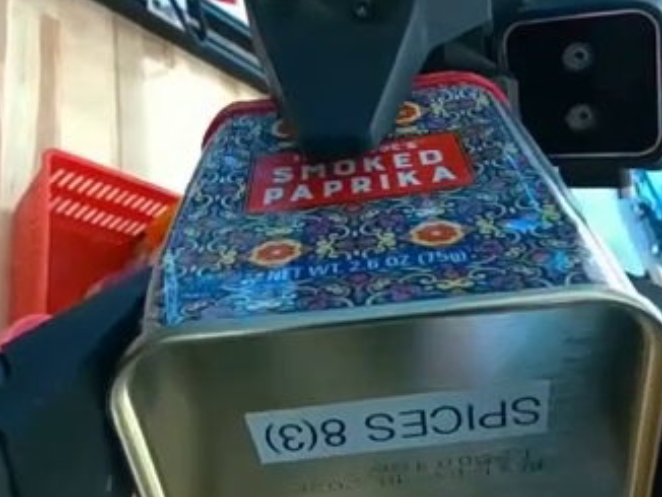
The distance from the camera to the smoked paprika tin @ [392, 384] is 0.08 m.
